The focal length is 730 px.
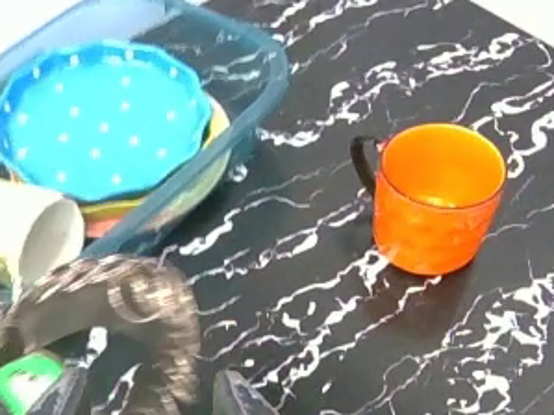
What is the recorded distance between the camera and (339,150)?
27.03 inches

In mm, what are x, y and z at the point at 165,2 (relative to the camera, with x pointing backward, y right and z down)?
(-717, -109, -196)

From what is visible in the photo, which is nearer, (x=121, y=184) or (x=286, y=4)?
(x=121, y=184)

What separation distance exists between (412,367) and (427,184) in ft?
0.50

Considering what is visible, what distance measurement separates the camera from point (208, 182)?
0.63 meters

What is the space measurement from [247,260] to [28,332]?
41.2 centimetres

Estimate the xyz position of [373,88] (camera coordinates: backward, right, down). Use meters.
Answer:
(-0.743, 0.090, -0.113)

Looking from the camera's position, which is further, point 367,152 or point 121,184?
point 367,152

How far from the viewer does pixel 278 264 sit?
0.60m

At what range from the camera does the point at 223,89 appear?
2.461 feet

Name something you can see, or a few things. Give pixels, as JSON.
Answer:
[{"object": "green key", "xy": [26, 380]}]

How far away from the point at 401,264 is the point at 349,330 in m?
0.07

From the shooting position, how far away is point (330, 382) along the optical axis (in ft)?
1.74

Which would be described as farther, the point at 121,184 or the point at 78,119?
the point at 78,119

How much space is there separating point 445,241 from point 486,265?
0.06 m

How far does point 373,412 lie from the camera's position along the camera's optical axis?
516 millimetres

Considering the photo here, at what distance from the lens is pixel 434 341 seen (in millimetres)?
553

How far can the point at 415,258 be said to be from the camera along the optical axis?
0.58 metres
